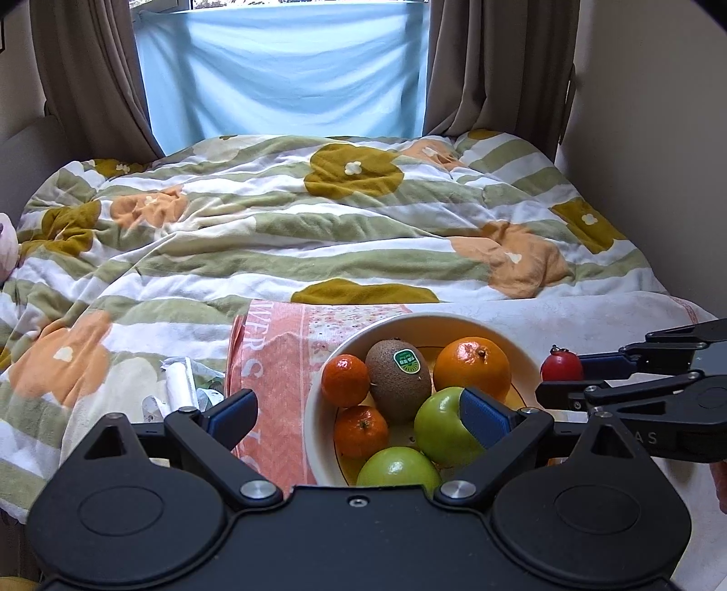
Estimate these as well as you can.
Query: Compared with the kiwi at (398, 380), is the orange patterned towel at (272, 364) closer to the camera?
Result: No
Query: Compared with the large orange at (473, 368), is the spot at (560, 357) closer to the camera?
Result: Yes
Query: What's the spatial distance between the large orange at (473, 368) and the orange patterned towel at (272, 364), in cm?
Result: 16.9
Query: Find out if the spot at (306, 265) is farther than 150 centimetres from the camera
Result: No
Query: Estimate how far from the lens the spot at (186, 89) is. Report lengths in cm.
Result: 103.5
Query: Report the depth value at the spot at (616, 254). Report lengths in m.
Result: 0.684
